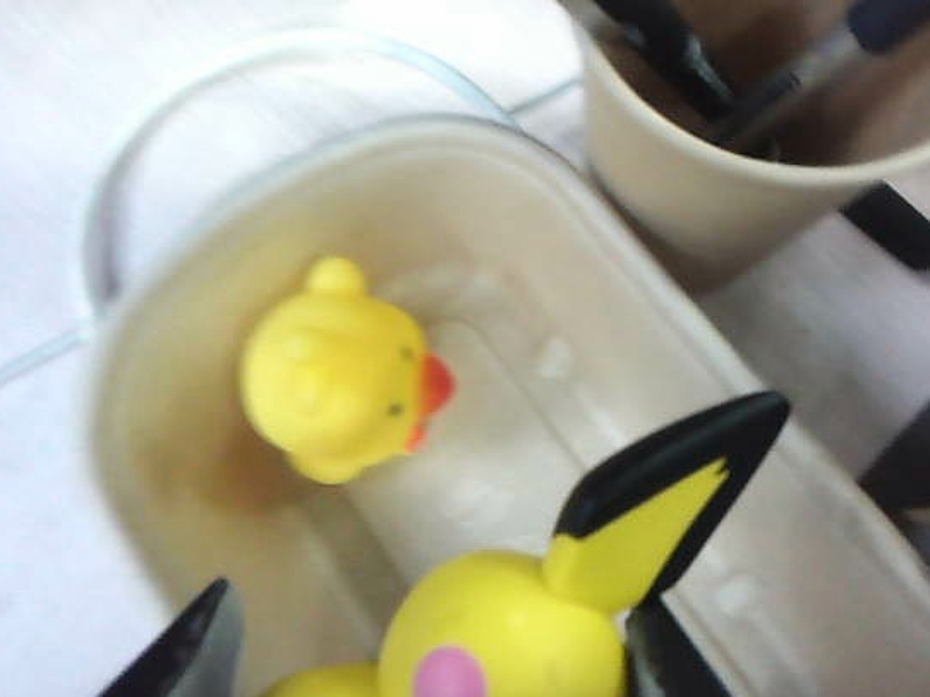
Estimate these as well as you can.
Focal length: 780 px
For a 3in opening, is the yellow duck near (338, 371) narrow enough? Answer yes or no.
yes
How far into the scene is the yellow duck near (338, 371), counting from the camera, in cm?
It's roughly 14.5cm from the lens.
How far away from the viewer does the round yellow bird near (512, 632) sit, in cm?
That's 7.8cm.
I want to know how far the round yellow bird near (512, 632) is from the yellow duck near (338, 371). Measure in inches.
About 3.0in.
